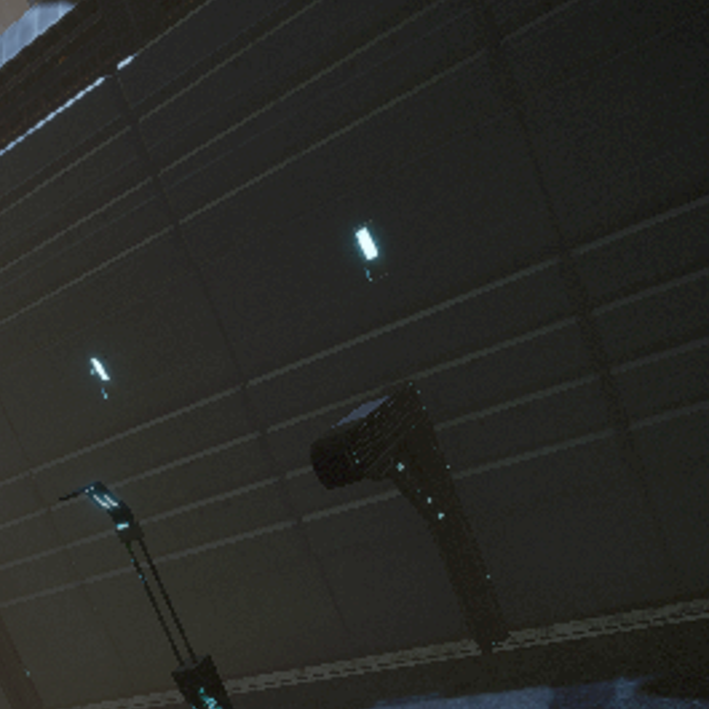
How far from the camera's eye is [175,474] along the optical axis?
17137 millimetres

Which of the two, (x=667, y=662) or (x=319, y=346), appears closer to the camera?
(x=667, y=662)

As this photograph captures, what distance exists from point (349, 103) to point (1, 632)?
47.4 feet

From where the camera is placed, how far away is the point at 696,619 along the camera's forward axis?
13723 millimetres

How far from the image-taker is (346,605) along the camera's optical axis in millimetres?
16647

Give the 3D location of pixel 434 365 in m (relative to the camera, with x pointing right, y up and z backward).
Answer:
(1.29, -0.31, -15.25)

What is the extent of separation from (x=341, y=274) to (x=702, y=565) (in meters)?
7.61

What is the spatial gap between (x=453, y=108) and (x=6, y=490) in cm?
1238

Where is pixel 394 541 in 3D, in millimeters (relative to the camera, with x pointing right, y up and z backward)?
(734, -3586, -16061)

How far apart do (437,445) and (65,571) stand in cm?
946

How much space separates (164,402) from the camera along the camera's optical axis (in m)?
17.1

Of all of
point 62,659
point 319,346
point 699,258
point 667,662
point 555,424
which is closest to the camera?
point 667,662

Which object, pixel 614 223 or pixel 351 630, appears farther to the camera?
pixel 351 630

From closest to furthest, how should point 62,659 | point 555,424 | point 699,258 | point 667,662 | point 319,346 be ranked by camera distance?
point 667,662, point 699,258, point 555,424, point 319,346, point 62,659

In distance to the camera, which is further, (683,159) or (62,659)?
(62,659)

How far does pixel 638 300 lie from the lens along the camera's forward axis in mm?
13899

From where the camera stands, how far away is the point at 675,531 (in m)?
14.5

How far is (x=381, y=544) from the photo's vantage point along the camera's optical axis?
16.2 m

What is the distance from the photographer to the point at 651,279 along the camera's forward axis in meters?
13.8

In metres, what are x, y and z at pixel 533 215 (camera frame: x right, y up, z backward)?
(2.61, 1.94, -14.37)

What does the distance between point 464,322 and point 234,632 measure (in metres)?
8.24

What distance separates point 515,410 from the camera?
14735mm

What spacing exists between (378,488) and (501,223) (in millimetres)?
4881
